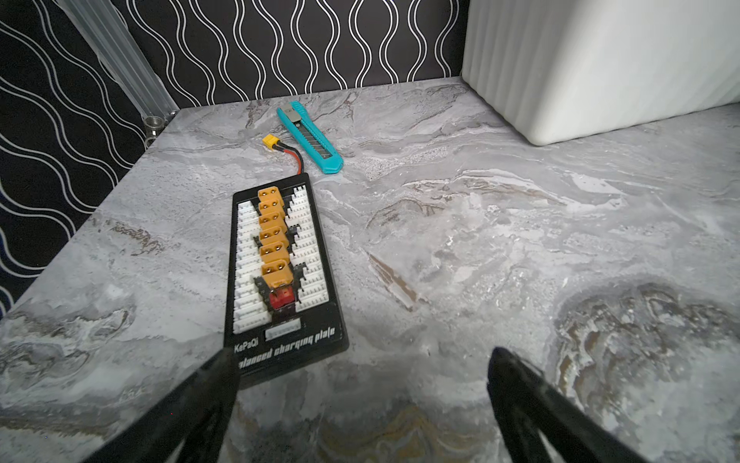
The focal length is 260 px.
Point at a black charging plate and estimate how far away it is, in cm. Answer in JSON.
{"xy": [266, 359], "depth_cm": 13.9}
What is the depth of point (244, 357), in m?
0.140
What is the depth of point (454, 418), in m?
0.129
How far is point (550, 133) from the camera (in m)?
0.236
